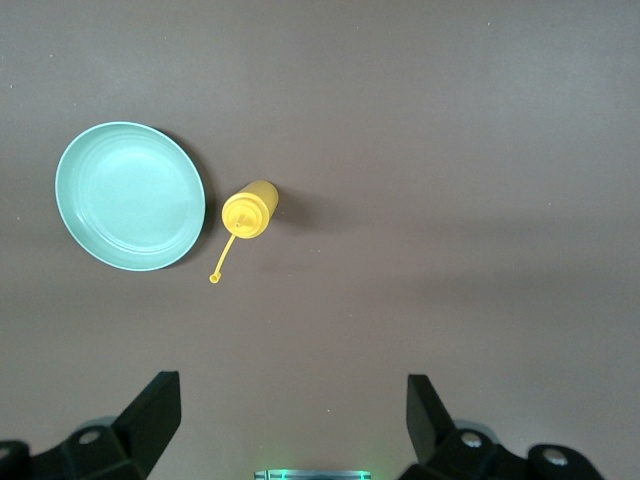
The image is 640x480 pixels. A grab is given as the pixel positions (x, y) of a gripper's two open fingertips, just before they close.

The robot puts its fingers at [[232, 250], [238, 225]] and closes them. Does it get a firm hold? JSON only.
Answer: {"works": false, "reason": "too_narrow"}

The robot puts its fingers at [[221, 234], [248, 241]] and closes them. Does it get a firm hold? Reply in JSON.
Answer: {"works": true}

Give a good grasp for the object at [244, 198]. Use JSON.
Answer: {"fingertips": [[213, 215], [279, 231]]}

